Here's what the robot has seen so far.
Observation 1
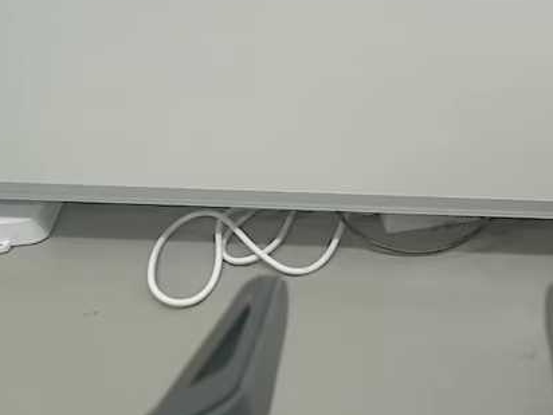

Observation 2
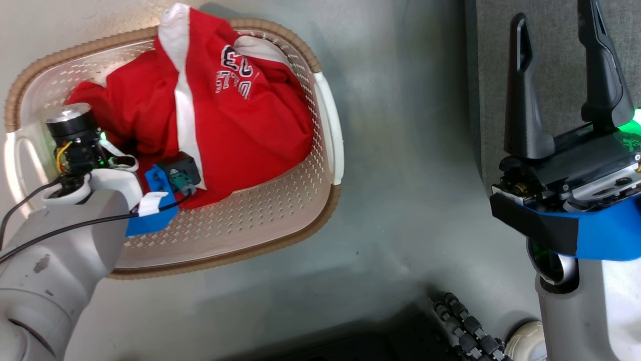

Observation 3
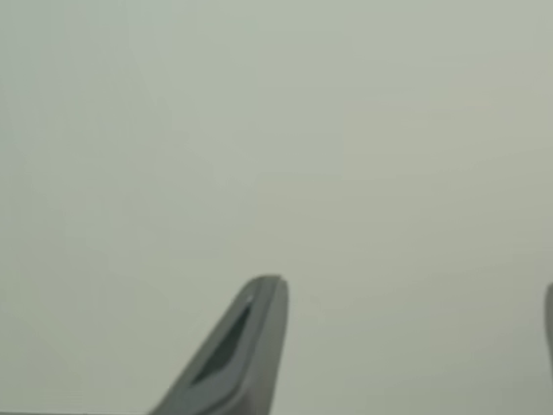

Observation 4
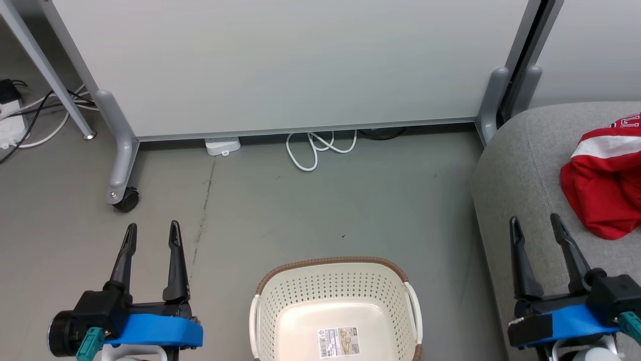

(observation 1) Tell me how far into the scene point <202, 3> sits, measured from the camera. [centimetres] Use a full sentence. The depth at point <202, 3> is 58.5 cm.
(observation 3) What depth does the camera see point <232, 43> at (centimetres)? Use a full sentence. Looking through the camera, point <232, 43> is about 70.8 cm away.
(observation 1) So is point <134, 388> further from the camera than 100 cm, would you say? No
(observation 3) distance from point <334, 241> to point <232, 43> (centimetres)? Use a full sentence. From point <334, 241> to point <232, 43> it is 23.3 cm.
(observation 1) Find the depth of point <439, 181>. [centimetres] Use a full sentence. Point <439, 181> sits 61.7 cm from the camera.
